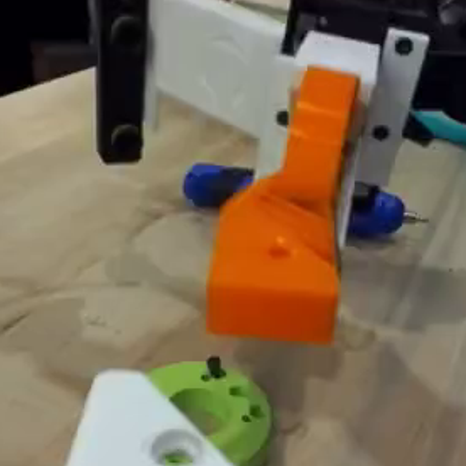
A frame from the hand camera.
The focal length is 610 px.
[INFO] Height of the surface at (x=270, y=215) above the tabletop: 18.5 centimetres
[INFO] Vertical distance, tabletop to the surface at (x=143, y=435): 21.0 centimetres
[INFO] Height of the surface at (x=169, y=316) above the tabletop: 0.0 centimetres
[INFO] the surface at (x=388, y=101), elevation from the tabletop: 20.2 centimetres
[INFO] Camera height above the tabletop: 28.0 centimetres
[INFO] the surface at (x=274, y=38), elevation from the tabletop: 20.8 centimetres
